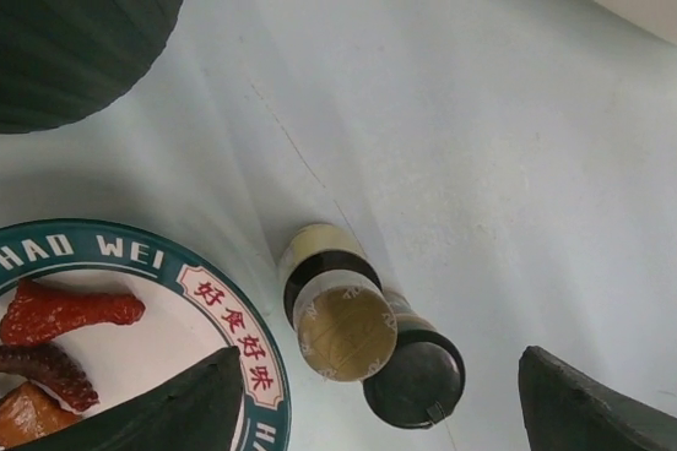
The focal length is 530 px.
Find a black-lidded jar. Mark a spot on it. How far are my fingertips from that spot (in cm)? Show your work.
Where the fingertips would meet: pixel (379, 362), depth ≈ 14.9 cm
Black-lidded jar: pixel (412, 392), depth ≈ 20.4 cm
Forward = object depth - fingertip depth = 20.4 - 14.9 = 5.5 cm
Right of the fingertips ≈ 1.2 cm
Down from the fingertips ≈ 1.9 cm
Distance = sqrt(forward^2 + right^2 + down^2) = sqrt(5.5^2 + 1.2^2 + 1.9^2) = 5.9 cm
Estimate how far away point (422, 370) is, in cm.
20.3
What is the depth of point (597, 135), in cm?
30.8
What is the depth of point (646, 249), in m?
0.33
